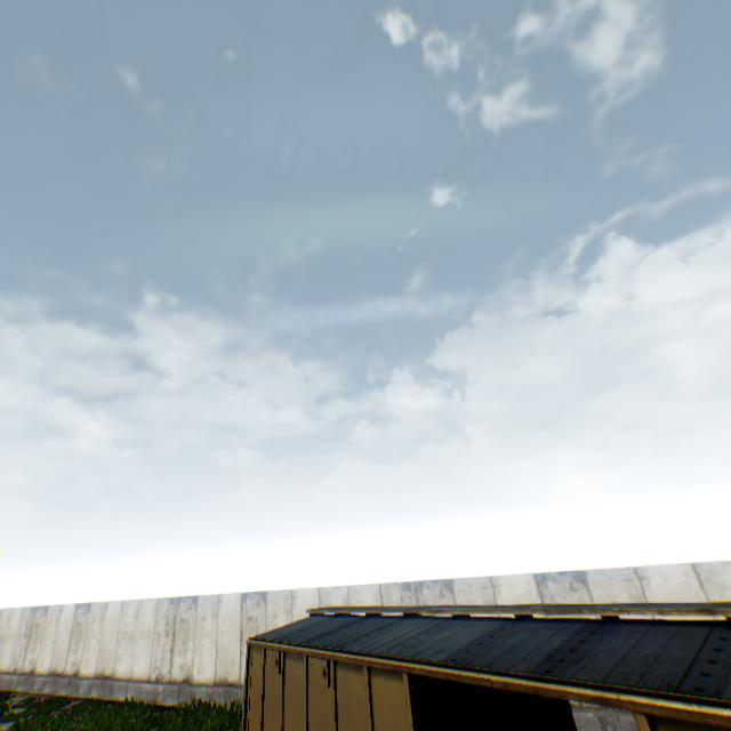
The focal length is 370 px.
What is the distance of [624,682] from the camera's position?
9.42 feet

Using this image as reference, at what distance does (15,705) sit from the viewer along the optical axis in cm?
1667

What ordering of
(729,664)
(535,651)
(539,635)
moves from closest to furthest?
(729,664), (535,651), (539,635)

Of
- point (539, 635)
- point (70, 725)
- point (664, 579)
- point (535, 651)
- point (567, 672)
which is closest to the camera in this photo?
point (567, 672)

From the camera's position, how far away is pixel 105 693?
15.9 meters

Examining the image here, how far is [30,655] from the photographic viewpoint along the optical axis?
18.9 m

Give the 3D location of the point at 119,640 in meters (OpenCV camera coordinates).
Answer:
(-11.15, 12.45, 16.56)

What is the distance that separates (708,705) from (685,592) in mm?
9169

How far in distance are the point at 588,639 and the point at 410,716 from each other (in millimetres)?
2215

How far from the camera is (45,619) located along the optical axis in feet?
63.4

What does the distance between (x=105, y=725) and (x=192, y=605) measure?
3957mm

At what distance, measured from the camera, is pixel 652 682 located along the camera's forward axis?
9.12ft

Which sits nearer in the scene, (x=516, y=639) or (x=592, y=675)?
(x=592, y=675)

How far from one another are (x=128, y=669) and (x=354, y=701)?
1703cm

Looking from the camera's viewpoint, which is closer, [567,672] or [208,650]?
[567,672]

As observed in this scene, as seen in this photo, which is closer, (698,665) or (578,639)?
(698,665)

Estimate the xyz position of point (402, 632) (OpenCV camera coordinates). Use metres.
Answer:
(0.57, 4.10, 5.61)

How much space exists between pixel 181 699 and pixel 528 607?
641 inches

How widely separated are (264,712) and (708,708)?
7.34 metres

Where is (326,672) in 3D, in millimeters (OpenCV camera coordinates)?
(-604, 4703, 5605)

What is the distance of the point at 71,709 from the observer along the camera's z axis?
14.2 metres

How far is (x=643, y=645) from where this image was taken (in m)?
3.40

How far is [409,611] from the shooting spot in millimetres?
6285
